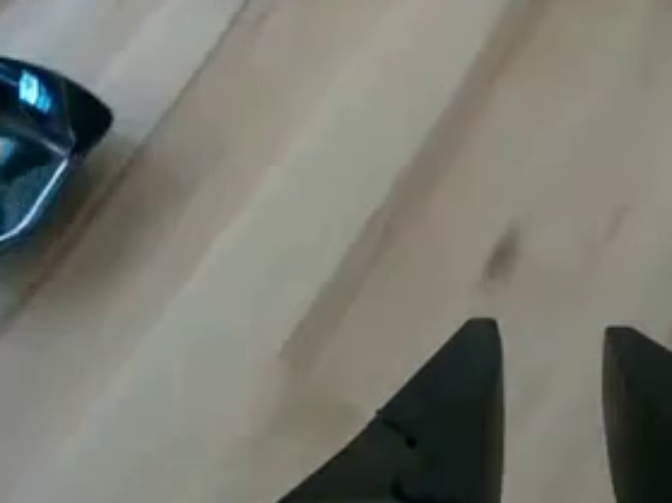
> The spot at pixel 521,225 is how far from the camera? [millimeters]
262 mm
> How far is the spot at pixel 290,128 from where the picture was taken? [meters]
0.300 m
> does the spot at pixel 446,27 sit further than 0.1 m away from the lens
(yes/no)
yes
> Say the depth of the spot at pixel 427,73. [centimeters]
29.5 cm
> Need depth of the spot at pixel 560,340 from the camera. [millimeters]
243 mm
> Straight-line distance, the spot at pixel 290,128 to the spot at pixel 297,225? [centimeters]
4.1 cm
